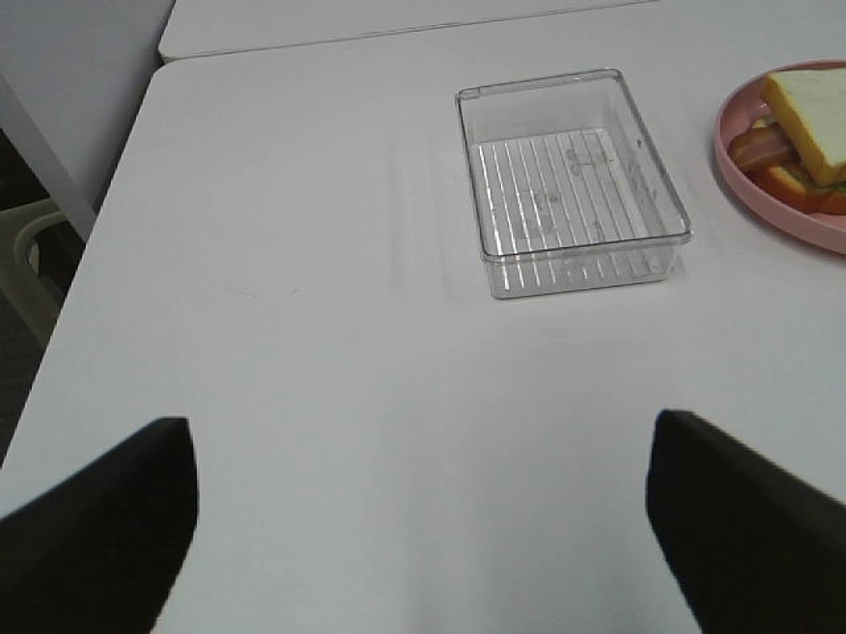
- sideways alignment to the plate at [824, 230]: right by 266 millimeters
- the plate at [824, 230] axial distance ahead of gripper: 307 millimeters
